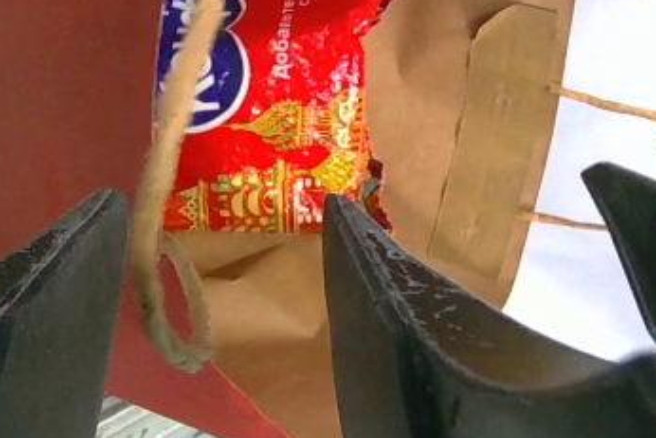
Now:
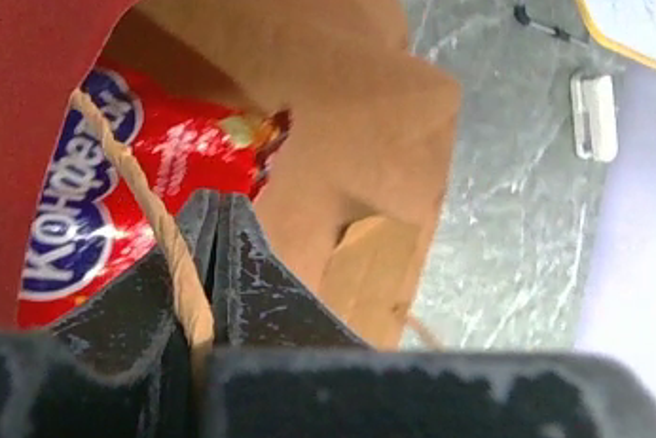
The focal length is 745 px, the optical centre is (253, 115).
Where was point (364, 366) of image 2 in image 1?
on the gripper
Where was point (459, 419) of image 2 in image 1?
on the gripper
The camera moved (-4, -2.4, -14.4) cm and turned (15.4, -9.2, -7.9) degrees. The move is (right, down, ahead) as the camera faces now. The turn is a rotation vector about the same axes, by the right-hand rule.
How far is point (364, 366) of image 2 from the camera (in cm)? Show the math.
Match in image 1: it moves with the camera, so can't triangulate
Depth ≈ 3.3 cm
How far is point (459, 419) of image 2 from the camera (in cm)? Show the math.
Match in image 1: it moves with the camera, so can't triangulate
Depth ≈ 3.1 cm
